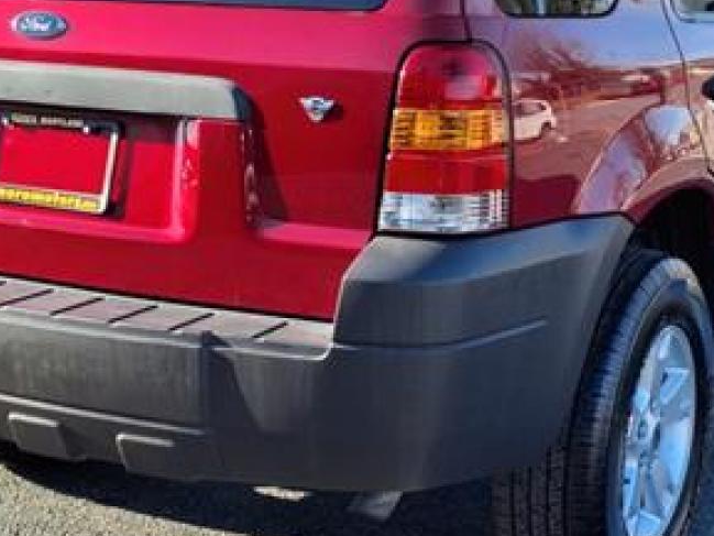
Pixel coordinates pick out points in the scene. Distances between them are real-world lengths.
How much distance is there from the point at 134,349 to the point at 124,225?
0.92 ft

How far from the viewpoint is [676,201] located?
328cm

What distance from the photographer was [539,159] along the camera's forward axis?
8.39 ft

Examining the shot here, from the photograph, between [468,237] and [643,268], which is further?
[643,268]

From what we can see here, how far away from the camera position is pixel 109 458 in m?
2.70

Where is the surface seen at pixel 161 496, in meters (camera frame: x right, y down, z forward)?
(-0.54, 0.63, 3.75)

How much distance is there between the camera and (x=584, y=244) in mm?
2657

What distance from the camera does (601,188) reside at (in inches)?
108

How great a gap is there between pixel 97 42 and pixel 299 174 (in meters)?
0.51

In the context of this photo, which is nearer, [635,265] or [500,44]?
[500,44]

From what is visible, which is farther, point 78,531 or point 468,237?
point 78,531

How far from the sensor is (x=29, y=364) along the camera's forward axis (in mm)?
2666

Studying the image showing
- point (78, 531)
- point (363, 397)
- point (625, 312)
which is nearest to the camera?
point (363, 397)

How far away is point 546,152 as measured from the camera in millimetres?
2572

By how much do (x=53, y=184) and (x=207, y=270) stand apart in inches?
16.2

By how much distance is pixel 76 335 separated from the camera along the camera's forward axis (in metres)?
2.60

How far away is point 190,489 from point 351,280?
1.56 metres

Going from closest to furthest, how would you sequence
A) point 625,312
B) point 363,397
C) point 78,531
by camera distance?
point 363,397 → point 625,312 → point 78,531

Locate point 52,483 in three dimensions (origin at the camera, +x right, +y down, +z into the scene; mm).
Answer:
(-864, 608, 3832)

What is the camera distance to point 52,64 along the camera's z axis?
106 inches

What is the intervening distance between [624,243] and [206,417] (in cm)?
97

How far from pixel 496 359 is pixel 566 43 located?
0.68 meters

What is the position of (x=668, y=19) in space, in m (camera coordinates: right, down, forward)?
(0.76, -0.61, 3.13)
